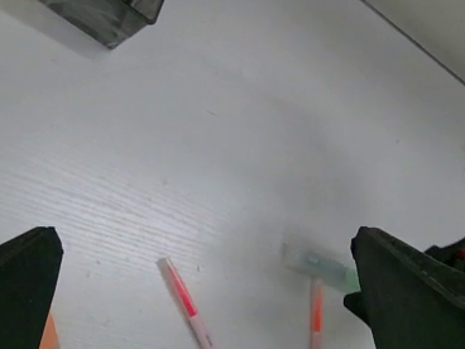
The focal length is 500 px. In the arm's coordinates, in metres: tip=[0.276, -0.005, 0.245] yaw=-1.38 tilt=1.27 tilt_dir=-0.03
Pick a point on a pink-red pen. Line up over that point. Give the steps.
Pink-red pen: pixel (169, 273)
Going straight down, the gripper lands at: (18, 295)
Offset right in the image ≈ 0.118 m
Offset up in the image ≈ 0.023 m
Image right, in the arm's axes = (cos(yaw), sin(yaw)) = (cos(-1.38), sin(-1.38)) = (0.190, -0.982)
Image up, in the arm's axes = (-sin(yaw), cos(yaw)) = (0.982, 0.190)
Move = offset right × image right + offset up × image up = 0.118 × (0.190, -0.982) + 0.023 × (0.982, 0.190) = (0.045, -0.112) m
Goal = tip + move = (0.276, -0.005) + (0.045, -0.112) = (0.321, -0.117) m
Length of the move = √(0.045² + (-0.112)²) = 0.121 m
Lined up to begin with (within 0.02 m)? 0.121 ≥ 0.02, so no
